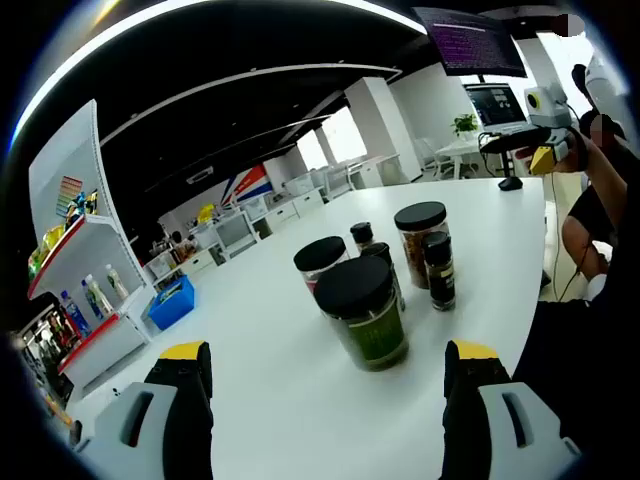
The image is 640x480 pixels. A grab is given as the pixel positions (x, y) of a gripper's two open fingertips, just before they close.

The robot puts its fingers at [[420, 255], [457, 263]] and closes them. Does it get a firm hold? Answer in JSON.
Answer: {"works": true}

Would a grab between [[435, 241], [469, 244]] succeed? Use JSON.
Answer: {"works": false, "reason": "misses"}

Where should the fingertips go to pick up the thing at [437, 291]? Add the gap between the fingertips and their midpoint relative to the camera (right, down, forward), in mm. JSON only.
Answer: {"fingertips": [[416, 263], [462, 254]], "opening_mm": 63, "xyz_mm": [144, 20, 244]}

